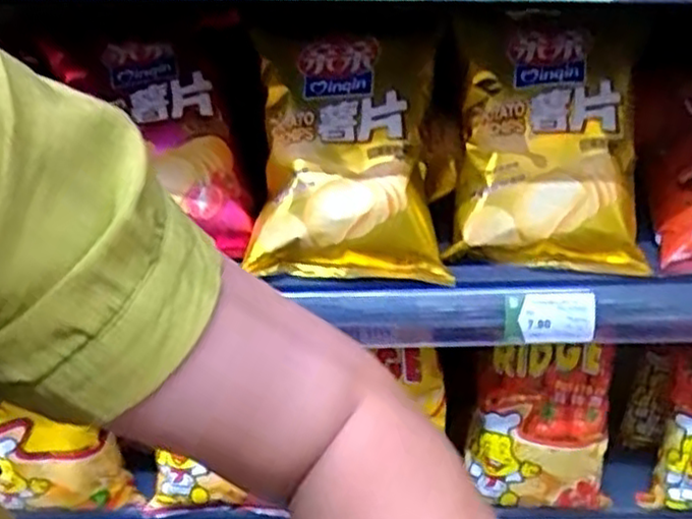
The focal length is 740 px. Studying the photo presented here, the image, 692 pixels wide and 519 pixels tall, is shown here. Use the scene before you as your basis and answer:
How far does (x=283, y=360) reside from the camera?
0.914ft

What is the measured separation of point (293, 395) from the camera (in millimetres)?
281

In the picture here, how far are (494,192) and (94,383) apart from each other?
40.0 cm

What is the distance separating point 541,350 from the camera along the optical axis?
2.274 ft

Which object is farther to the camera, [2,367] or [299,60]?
[299,60]

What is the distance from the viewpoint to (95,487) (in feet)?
2.486

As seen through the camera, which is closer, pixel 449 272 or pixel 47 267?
pixel 47 267

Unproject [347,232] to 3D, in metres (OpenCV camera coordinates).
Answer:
(0.001, -0.021, 0.563)

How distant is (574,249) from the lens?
0.587 m

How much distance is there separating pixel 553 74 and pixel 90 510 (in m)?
0.633

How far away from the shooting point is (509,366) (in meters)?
0.708

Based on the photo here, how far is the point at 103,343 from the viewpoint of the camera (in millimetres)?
231

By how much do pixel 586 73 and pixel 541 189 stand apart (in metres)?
0.097

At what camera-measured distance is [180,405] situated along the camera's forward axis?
0.878 ft

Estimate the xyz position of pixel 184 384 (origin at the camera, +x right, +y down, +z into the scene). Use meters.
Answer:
(-0.058, 0.045, 0.267)

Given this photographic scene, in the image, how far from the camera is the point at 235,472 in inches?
11.89

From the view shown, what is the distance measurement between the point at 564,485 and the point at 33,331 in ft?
2.087

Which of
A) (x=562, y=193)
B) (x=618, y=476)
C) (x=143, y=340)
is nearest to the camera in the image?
(x=143, y=340)

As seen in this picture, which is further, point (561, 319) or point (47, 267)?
point (561, 319)

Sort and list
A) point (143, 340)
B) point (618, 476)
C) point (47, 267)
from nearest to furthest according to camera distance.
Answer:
1. point (47, 267)
2. point (143, 340)
3. point (618, 476)

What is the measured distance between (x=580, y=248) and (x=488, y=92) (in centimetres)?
14.3

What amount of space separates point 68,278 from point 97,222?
0.77 inches

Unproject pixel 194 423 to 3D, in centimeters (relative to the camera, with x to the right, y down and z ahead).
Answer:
(-5.6, 6.1, 27.4)
